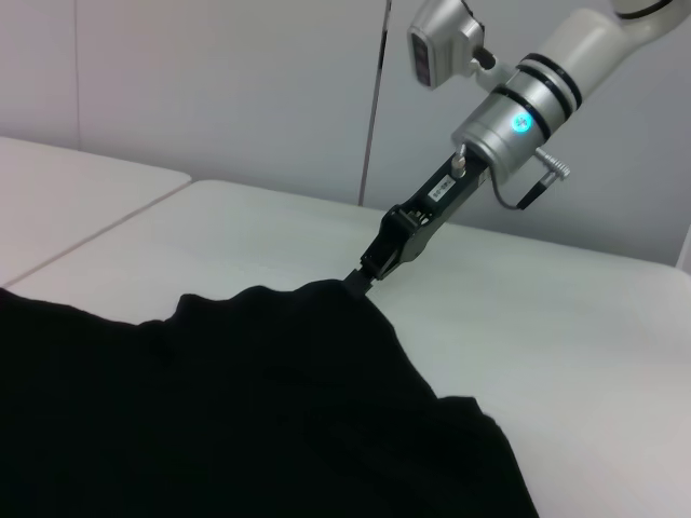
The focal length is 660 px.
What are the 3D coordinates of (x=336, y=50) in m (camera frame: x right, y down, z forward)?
(-0.002, -0.245, 0.759)

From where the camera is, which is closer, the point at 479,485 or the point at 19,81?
the point at 479,485

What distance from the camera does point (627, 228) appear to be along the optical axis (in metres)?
0.754

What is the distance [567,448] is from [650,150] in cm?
44.4

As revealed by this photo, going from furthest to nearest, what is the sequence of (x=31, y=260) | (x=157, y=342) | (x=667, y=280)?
1. (x=667, y=280)
2. (x=31, y=260)
3. (x=157, y=342)

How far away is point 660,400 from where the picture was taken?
461mm

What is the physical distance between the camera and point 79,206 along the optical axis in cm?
67.7

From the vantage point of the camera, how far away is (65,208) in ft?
2.195

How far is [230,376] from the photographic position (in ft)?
1.366

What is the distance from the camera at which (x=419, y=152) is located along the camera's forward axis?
0.781 metres

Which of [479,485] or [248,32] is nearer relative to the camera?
[479,485]

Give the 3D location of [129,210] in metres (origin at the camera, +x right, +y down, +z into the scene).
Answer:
(-0.216, -0.054, 0.683)

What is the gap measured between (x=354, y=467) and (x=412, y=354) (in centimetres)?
14.7

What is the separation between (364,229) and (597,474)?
15.37 inches

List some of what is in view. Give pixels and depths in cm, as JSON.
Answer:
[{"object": "pale wall", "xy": [216, 86], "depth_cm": 80.6}]

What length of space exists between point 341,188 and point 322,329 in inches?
14.56

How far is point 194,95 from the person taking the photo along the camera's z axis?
815mm

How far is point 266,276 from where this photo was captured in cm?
57.5
